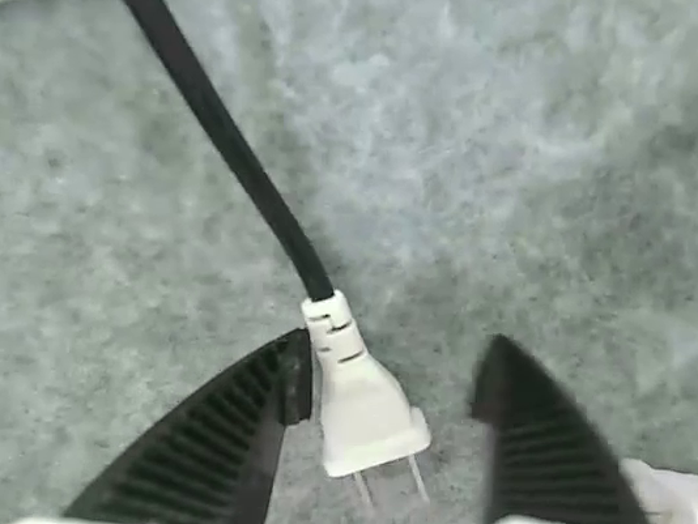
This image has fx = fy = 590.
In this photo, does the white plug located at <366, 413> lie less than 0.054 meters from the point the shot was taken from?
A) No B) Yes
A
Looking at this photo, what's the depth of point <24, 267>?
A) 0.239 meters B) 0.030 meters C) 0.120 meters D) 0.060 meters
C
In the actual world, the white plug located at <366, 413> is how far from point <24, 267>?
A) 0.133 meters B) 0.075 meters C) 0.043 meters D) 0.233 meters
B
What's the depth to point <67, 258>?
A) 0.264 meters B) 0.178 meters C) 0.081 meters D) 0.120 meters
D
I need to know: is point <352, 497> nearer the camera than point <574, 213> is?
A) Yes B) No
B
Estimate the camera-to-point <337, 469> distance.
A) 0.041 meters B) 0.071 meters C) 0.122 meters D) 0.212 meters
C
